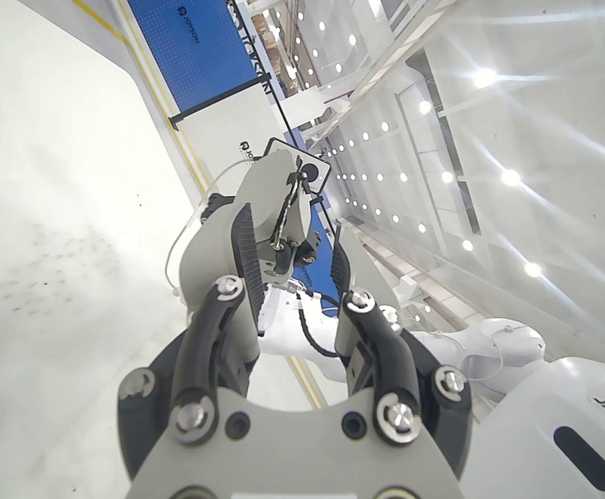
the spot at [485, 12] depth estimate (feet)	17.6
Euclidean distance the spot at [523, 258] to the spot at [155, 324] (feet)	28.1
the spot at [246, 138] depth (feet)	9.8
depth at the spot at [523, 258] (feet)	22.1
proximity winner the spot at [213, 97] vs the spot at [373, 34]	spot at [213, 97]
